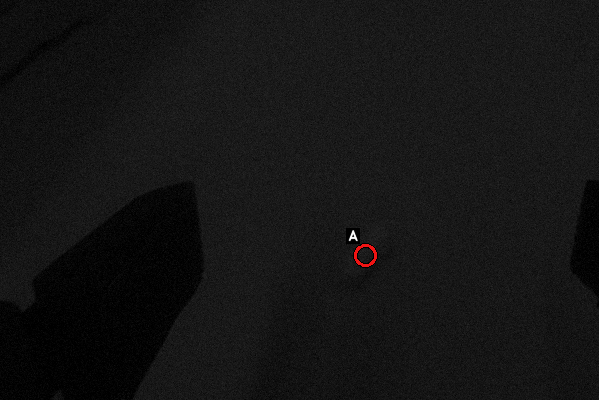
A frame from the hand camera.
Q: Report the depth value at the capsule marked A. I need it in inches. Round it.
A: approx. 6 inches
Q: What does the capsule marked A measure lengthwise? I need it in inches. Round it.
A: approx. 1 inch
